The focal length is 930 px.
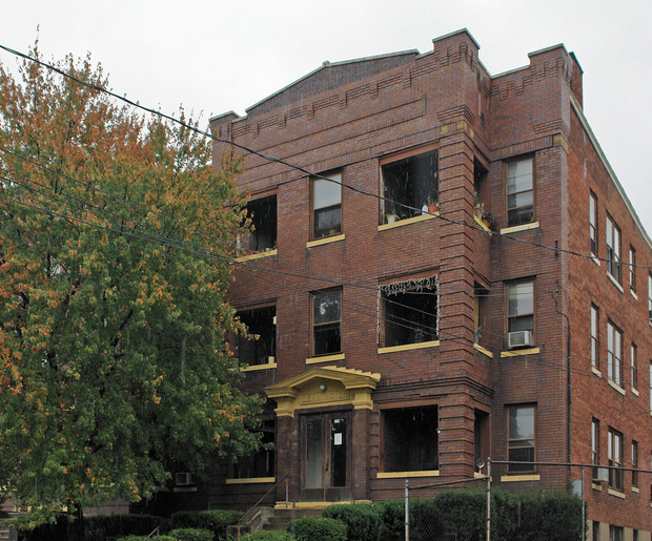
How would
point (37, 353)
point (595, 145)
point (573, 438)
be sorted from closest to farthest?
point (37, 353)
point (573, 438)
point (595, 145)

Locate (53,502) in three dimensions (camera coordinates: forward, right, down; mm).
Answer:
(21029, -6232, 5307)

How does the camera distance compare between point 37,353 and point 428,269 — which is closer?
point 37,353

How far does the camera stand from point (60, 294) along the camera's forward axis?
20536 millimetres

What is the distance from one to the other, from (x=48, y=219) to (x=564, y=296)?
44.7ft

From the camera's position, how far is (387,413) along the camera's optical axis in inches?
1024

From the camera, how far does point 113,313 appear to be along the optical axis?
2143 centimetres

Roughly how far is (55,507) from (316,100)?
14.6m

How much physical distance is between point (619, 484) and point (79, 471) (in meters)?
17.6

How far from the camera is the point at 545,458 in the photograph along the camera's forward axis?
81.2 feet

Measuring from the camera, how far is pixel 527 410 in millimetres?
25444

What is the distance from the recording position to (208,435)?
24152 millimetres

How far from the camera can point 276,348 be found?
29237 millimetres

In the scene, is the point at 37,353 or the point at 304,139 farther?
the point at 304,139

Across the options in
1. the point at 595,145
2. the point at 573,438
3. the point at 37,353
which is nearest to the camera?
the point at 37,353

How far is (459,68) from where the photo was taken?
85.6ft

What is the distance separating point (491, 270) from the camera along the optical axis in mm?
26673

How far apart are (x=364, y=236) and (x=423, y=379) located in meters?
4.66

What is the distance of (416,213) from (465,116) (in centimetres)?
311

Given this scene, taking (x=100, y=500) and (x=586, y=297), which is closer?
(x=100, y=500)

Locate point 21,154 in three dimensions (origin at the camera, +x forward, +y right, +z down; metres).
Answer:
(21.42, -7.02, -2.67)

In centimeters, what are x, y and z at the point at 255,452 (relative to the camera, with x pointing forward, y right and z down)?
(2878, -220, 564)

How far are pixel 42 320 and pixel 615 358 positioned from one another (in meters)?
19.0
